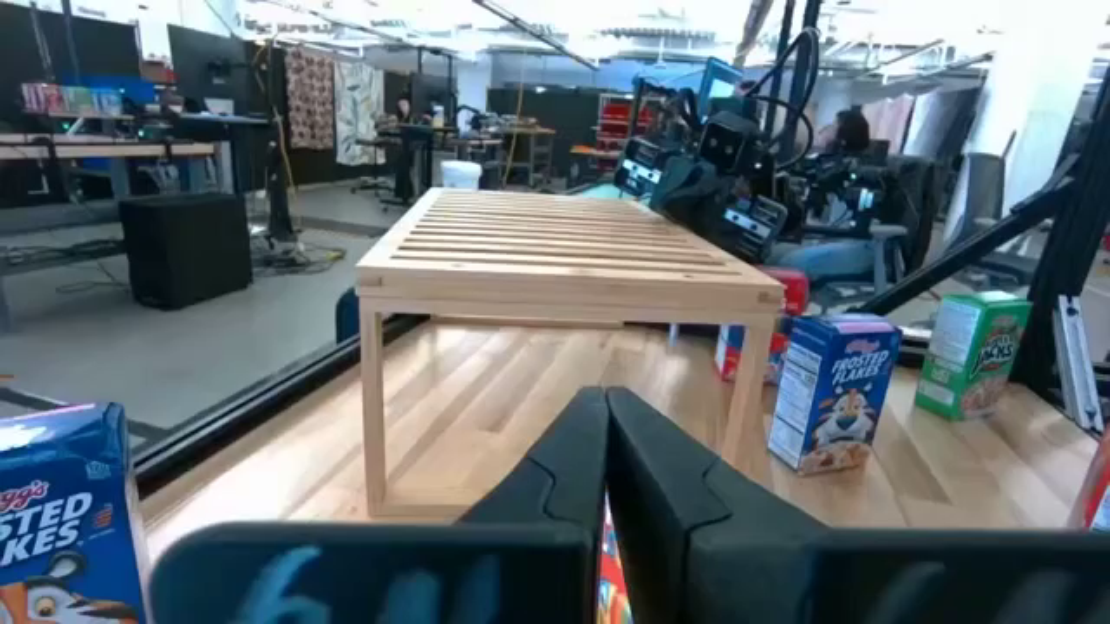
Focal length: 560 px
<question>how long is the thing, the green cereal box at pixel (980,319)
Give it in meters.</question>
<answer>I make the green cereal box at pixel (980,319) about 0.128 meters.</answer>
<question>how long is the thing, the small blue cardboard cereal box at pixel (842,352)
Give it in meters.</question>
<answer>I make the small blue cardboard cereal box at pixel (842,352) about 0.129 meters.</answer>
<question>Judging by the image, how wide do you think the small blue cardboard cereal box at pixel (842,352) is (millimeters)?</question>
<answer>Close to 79 millimeters.</answer>
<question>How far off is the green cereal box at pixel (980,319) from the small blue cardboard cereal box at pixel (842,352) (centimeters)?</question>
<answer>Looks like 21.6 centimeters.</answer>
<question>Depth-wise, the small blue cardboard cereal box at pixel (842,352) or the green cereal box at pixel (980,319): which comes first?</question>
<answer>Looks like the small blue cardboard cereal box.</answer>
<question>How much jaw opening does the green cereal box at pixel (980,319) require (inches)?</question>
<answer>Approximately 3.2 inches.</answer>
